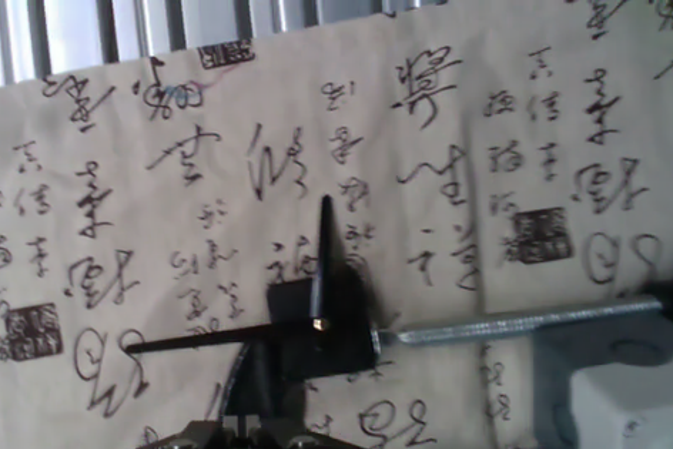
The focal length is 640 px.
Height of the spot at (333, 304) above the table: 20 mm
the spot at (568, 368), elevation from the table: 56 mm
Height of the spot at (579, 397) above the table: 63 mm
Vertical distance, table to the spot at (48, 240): 0 mm
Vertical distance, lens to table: 371 mm
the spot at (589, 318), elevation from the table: 18 mm
